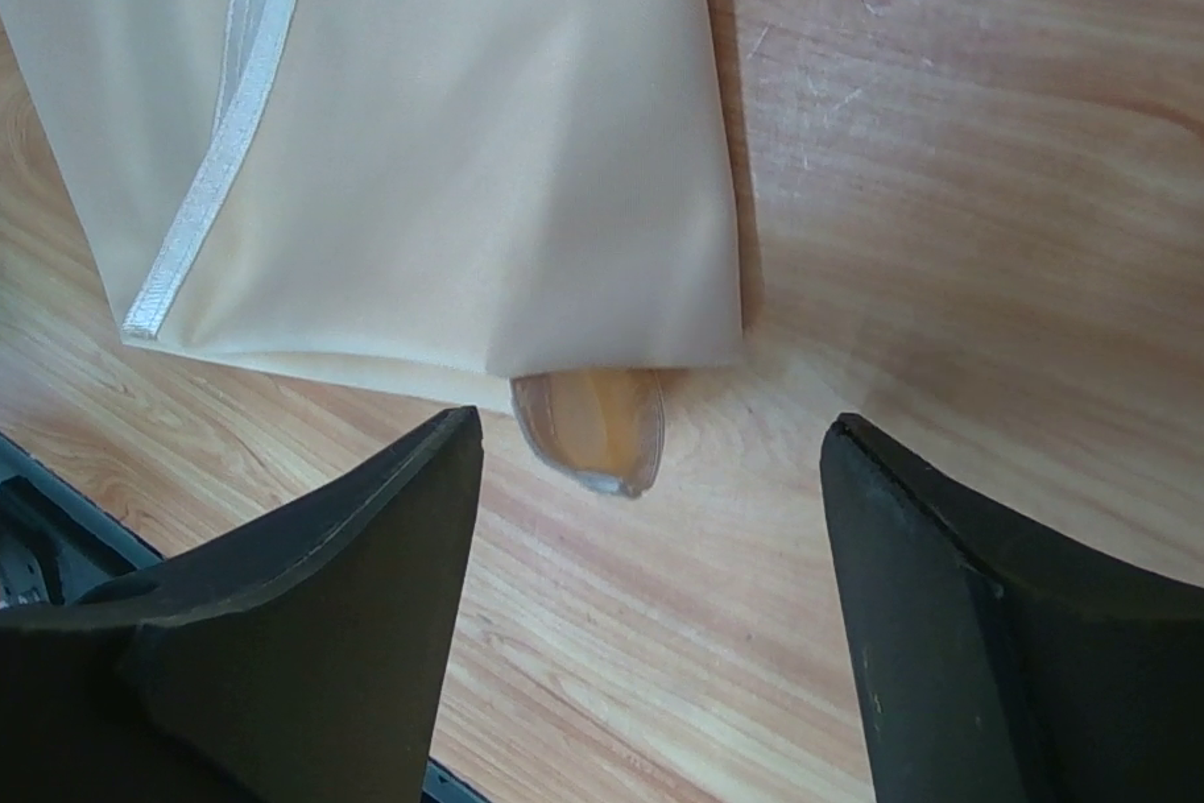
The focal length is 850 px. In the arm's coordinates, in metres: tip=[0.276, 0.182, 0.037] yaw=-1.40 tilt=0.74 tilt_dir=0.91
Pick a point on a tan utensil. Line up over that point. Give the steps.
Tan utensil: at (594, 425)
Where the gripper would land: (714, 378)
Gap right in the image ≈ -0.015 m
Gap up in the image ≈ -0.006 m
Image right, in the arm's axes = (cos(yaw), sin(yaw)) = (cos(-1.40), sin(-1.40)) = (0.170, -0.985)
Image up, in the arm's axes = (-sin(yaw), cos(yaw)) = (0.985, 0.170)
Move = gap right × image right + gap up × image up = -0.015 × (0.170, -0.985) + (-0.006) × (0.985, 0.170) = (-0.008, 0.014) m
Goal = tip + move = (0.276, 0.182) + (-0.008, 0.014) = (0.268, 0.196) m
Length of the move = √((-0.008)² + 0.014²) = 0.016 m
Lined up already (within 0.02 m)? 0.016 < 0.02, so yes
